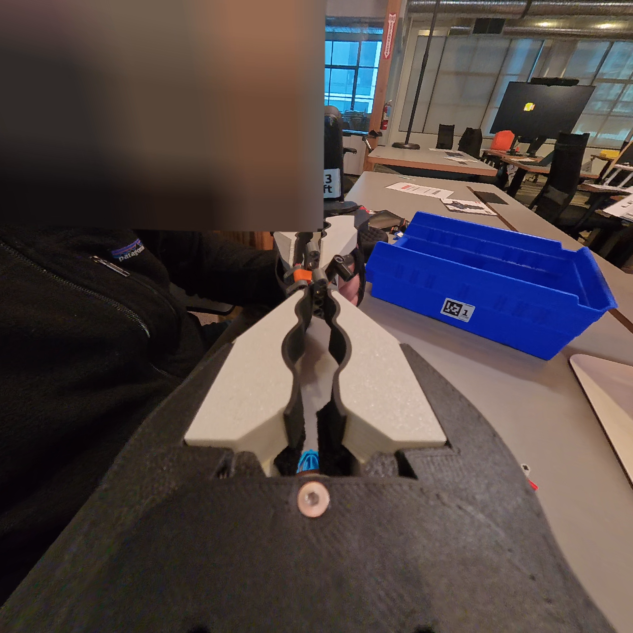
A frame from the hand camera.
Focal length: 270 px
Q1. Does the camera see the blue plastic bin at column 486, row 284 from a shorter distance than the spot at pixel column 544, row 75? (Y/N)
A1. Y.

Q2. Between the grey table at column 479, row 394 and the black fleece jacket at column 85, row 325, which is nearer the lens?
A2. The black fleece jacket.

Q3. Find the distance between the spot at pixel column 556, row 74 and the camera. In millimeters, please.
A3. Approx. 4886mm.

